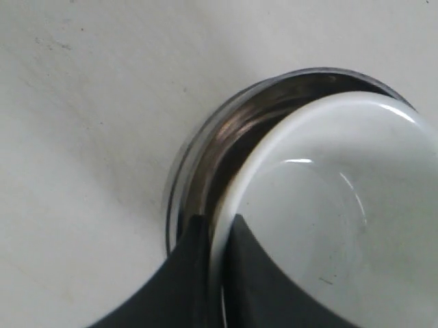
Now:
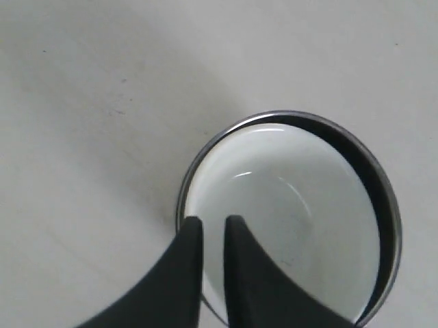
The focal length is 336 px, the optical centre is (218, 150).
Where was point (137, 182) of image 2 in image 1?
[84, 149]
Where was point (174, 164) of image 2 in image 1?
[140, 128]
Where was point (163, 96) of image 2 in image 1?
[131, 31]
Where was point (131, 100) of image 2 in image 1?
[82, 30]
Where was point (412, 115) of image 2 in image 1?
[431, 94]
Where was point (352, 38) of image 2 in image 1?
out of view
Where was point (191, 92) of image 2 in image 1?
[170, 31]
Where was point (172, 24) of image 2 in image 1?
out of view
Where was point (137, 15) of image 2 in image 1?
out of view
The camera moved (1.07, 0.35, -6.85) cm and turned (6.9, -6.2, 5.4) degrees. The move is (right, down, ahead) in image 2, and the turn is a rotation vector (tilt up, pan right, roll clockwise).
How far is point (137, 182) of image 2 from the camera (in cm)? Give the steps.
Same point in image 1: (84, 149)
Lens distortion: small
Corrected for the turn = (84, 149) rotated by (-6.9, 6.2, -5.4) degrees = (126, 200)
Parallax in y = 200 - 182 = 18 px
Pixels from centre = 200 - 150 = 50 px
Depth = (focal length * move down - pixels from centre * move ahead) / parallax = (336 * 0.35 - 50 * (-6.85)) / 18 = (117.6 - (-342.5)) / 18 = 460.1 / 18 = 25.6 cm
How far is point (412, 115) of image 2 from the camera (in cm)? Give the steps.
Same point in image 1: (431, 94)
Lens distortion: small
Corrected for the turn = (431, 94) rotated by (-6.9, 6.2, -5.4) degrees = (477, 110)
Parallax in x = 477 - 412 = 65 px
Pixels from centre = 477 - 218 = 259 px
Depth = (focal length * move right - pixels from centre * move ahead) / parallax = (336 * 1.07 - 259 * (-6.85)) / 65 = (359.52 - (-1774.15)) / 65 = 2133.67 / 65 = 32.8 cm
